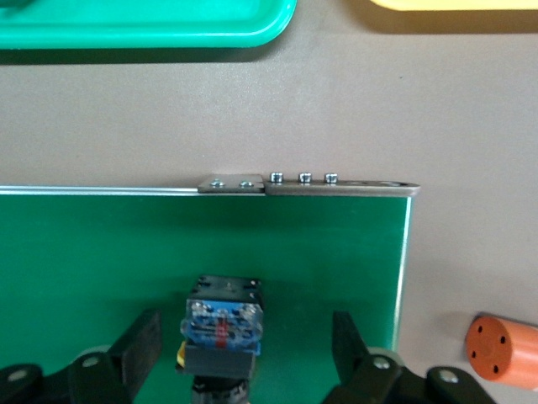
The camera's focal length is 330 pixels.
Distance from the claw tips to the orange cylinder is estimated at 18.9 centimeters.
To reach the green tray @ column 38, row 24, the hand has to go left.
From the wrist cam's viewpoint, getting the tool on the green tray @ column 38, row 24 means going up.
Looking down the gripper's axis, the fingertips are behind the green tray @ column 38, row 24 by 5.8 centimeters.
